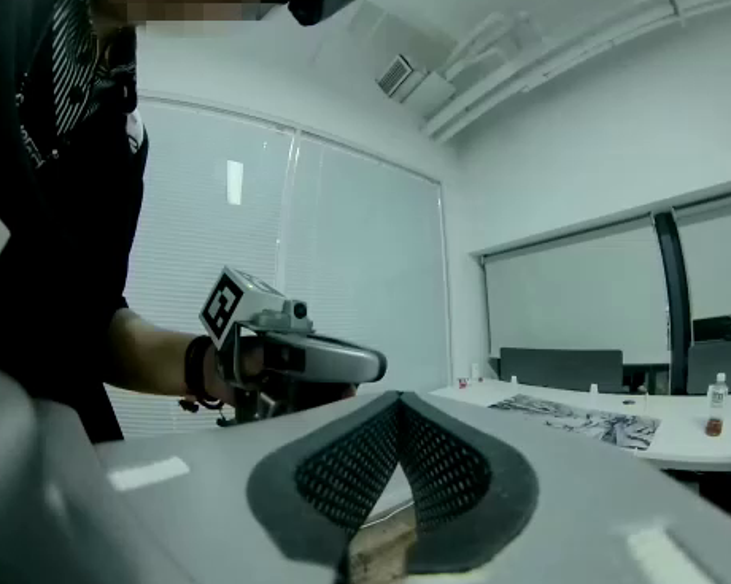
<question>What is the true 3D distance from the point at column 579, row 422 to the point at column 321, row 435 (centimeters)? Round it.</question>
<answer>105 cm</answer>
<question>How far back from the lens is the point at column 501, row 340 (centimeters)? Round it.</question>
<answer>139 cm</answer>
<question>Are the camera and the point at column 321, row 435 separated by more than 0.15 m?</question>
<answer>no</answer>
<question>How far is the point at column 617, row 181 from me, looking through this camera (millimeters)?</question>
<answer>674 mm</answer>
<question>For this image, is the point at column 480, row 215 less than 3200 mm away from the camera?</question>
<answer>yes</answer>
